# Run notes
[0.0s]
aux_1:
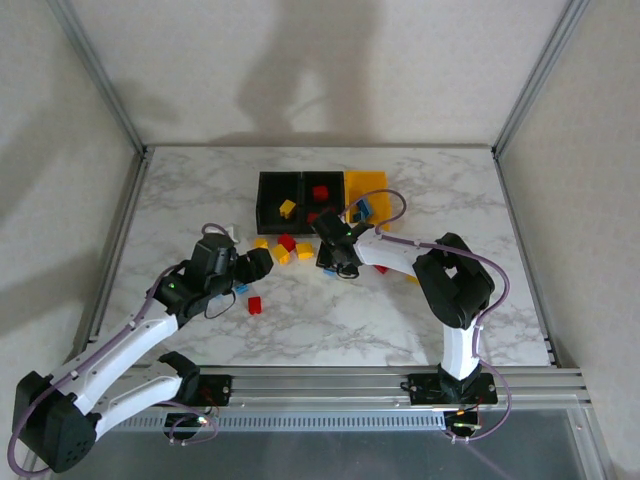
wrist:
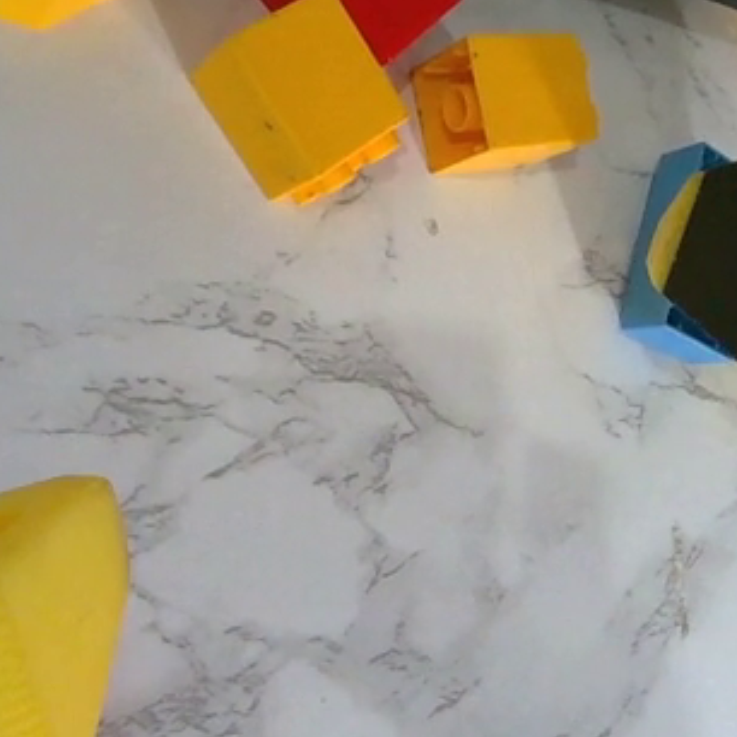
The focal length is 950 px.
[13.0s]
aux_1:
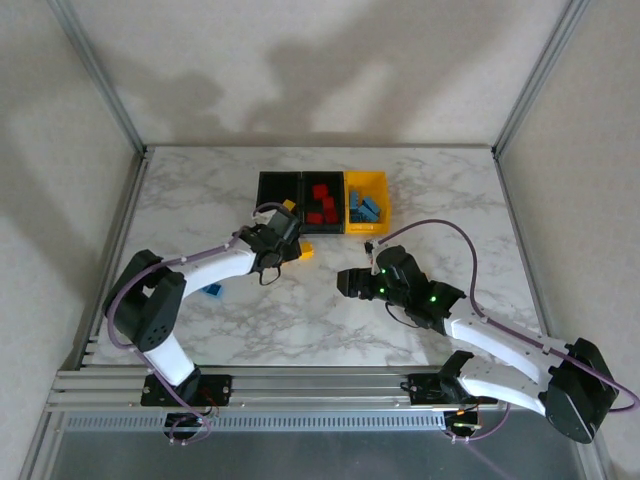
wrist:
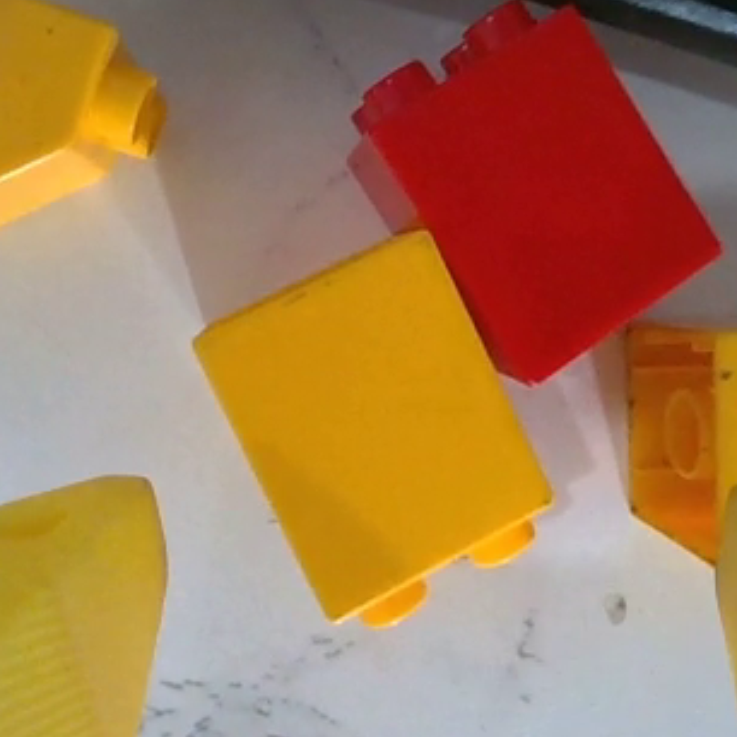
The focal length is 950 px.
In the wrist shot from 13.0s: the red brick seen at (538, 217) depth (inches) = 4.7
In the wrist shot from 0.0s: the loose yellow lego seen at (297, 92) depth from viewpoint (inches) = 8.7
